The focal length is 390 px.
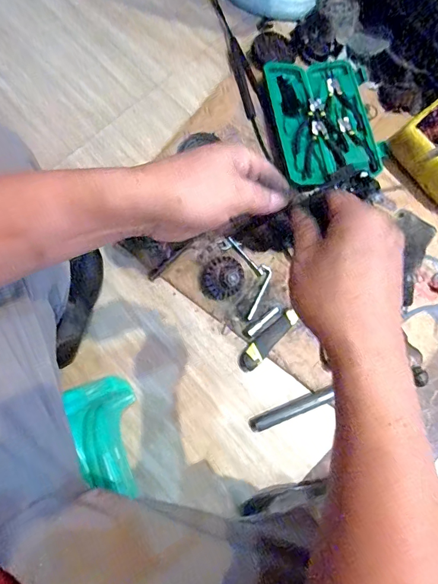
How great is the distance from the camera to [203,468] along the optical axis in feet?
2.351

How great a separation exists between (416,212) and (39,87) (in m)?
0.905

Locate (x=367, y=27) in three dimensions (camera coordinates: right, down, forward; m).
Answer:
(0.341, -0.611, 0.907)

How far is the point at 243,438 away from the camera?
73.2cm

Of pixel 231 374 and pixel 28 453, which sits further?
pixel 231 374

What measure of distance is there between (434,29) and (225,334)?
0.783m

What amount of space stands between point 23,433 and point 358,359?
0.323m

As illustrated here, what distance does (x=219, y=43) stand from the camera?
3.036ft

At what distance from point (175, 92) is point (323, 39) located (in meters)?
0.376

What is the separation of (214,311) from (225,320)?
29mm

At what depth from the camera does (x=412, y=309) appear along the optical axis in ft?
2.584

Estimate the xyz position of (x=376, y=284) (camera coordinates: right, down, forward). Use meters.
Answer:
(0.090, -0.004, 0.226)

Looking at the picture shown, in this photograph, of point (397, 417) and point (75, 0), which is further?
point (75, 0)

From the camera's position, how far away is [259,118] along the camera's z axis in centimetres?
88.0

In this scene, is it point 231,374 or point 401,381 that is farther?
point 231,374

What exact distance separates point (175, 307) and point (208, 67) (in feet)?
1.847

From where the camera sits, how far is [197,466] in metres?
0.718

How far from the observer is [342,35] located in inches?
36.76

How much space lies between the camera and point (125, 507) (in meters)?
0.374

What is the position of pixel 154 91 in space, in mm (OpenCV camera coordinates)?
(-148, -456, 896)

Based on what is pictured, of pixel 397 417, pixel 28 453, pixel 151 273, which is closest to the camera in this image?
pixel 397 417

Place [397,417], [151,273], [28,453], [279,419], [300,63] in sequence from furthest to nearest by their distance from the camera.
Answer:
1. [300,63]
2. [151,273]
3. [279,419]
4. [28,453]
5. [397,417]

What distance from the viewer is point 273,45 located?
92.8cm
